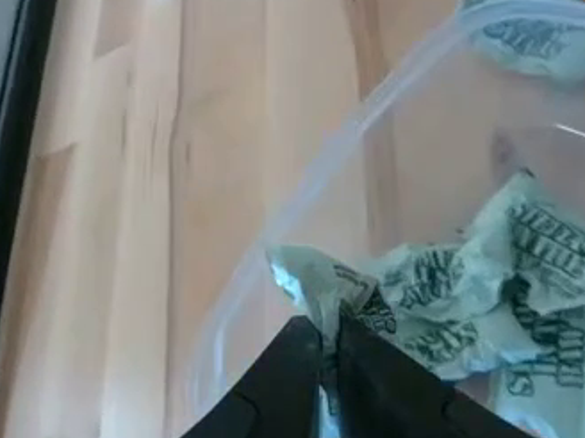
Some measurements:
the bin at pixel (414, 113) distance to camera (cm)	20.5
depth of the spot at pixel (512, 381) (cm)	14.1
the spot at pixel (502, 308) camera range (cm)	14.1
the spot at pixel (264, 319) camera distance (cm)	21.1
